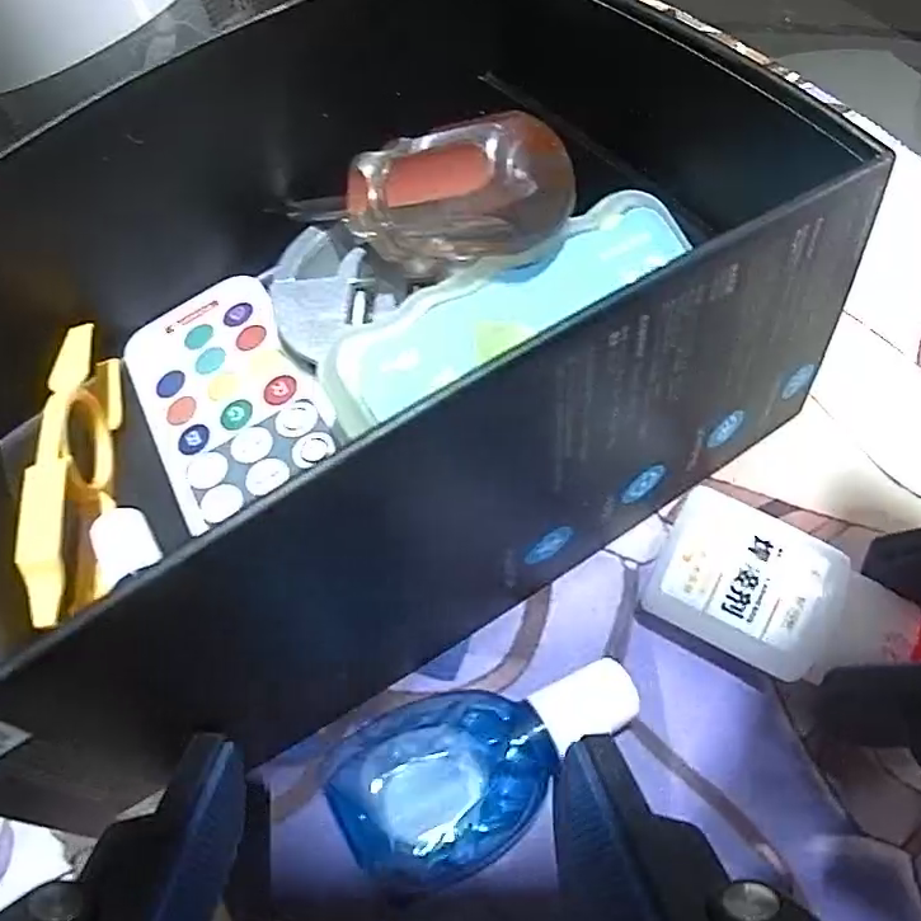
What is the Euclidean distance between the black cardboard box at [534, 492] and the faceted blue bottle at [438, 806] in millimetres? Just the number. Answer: 50
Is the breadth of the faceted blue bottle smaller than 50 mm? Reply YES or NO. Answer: YES
